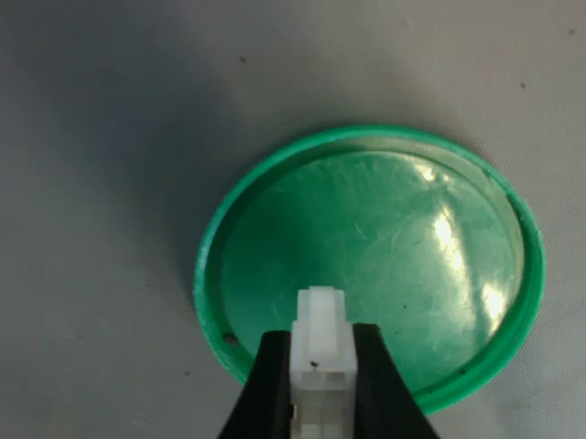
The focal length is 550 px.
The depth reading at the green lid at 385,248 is 14.1 centimetres.
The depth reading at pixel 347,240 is 14.0 centimetres.
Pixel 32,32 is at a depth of 12.1 centimetres.
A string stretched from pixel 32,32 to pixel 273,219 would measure 6.7 centimetres.
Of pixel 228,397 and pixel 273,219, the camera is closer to pixel 273,219.
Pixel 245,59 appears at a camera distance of 12.5 centimetres.
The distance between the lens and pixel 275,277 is 14.4 centimetres.
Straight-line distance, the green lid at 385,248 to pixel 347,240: 1.0 centimetres.
